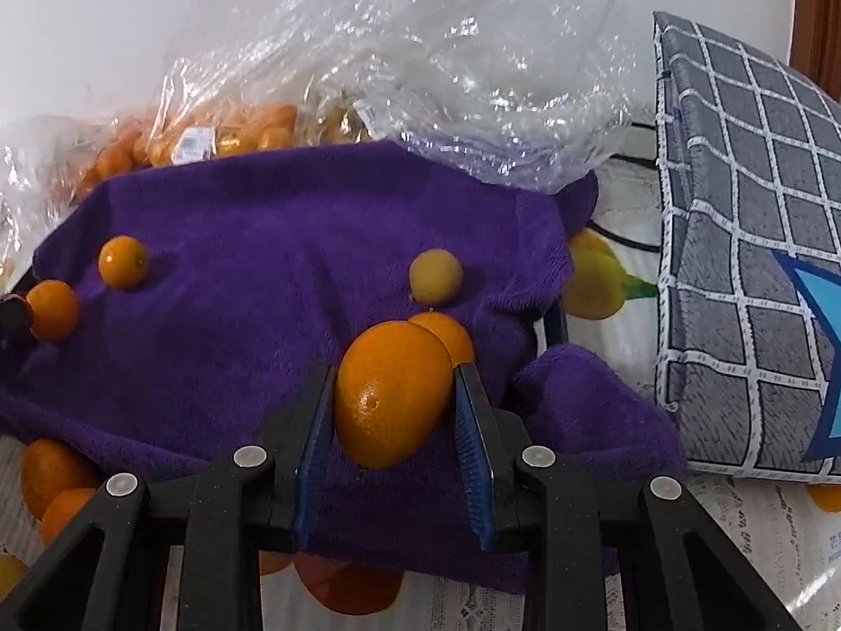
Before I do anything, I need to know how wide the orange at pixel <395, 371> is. about 2.9 centimeters
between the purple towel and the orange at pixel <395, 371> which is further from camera the purple towel
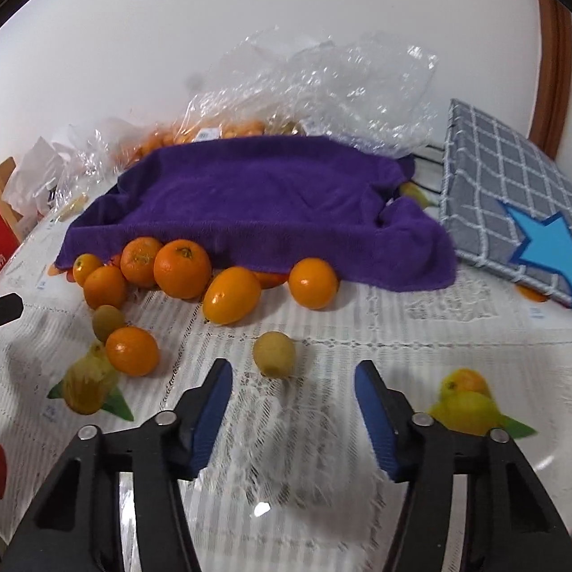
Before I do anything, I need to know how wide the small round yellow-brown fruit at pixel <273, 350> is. about 2.4 centimeters
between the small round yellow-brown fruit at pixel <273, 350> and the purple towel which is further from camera the purple towel
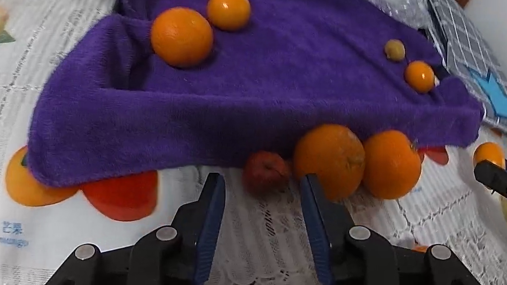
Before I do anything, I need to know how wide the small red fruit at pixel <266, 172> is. about 2.3 centimeters
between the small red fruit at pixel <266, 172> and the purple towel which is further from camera the purple towel
